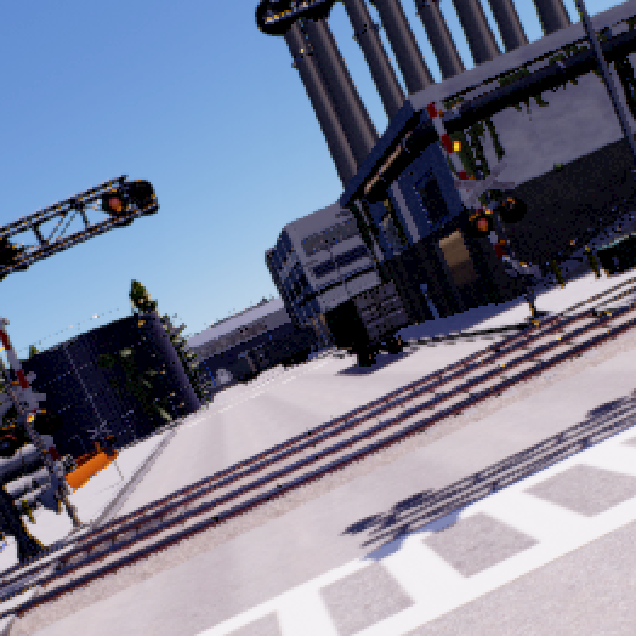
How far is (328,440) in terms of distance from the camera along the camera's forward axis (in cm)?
2026

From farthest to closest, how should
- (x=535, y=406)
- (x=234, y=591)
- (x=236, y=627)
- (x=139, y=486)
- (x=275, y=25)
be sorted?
(x=139, y=486)
(x=275, y=25)
(x=535, y=406)
(x=234, y=591)
(x=236, y=627)

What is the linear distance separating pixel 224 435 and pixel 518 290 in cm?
1621

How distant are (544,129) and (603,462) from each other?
33695mm

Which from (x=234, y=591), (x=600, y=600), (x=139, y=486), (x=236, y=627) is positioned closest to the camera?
(x=600, y=600)

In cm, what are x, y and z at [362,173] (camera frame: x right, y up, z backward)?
(286, 855, -5094)

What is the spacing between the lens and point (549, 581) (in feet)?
21.7

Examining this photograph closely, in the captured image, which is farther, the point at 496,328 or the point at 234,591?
the point at 496,328

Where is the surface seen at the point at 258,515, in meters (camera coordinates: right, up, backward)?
(-1.14, -3.90, -14.63)

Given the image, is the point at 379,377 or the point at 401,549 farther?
the point at 379,377

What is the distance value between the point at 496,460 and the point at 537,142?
31631mm

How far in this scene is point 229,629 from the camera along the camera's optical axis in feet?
29.5

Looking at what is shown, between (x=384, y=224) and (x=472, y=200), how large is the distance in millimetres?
29886

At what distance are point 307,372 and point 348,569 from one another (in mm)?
55260

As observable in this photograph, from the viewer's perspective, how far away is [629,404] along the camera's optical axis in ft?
37.1

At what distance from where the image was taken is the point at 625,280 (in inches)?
990

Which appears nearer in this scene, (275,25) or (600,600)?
(600,600)

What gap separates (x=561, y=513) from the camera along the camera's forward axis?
8124 mm

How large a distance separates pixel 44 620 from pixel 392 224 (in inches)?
1694

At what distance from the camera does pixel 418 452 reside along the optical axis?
47.2 ft

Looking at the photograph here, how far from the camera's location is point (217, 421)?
175ft

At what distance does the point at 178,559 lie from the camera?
1404cm

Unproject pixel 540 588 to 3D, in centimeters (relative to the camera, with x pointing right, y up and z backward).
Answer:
(197, -241, -654)
